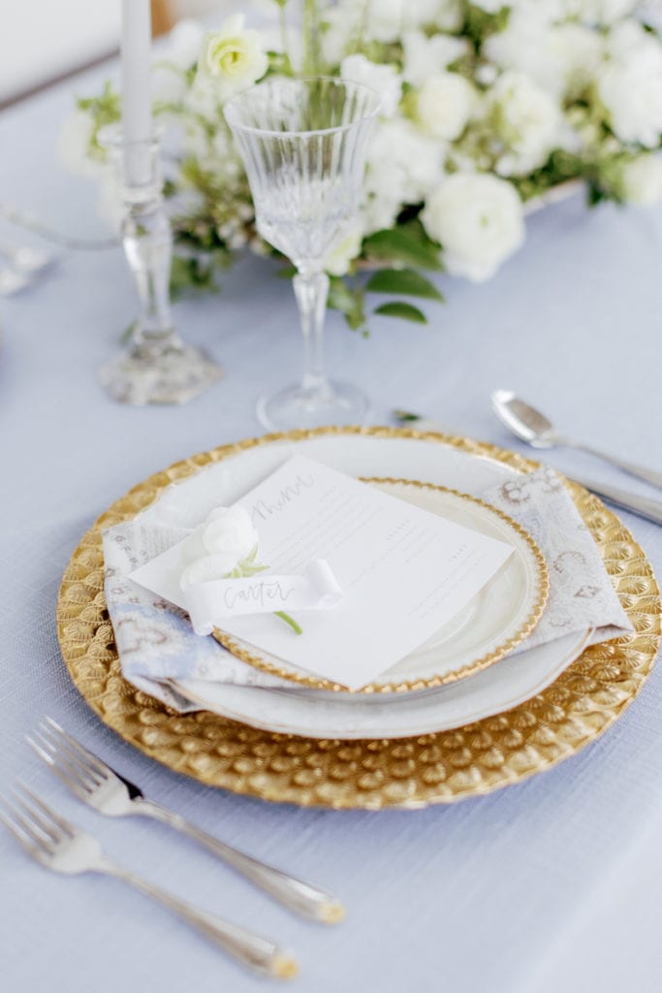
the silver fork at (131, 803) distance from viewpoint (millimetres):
729
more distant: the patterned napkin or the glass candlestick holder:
glass candlestick holder
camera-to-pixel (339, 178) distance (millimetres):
941
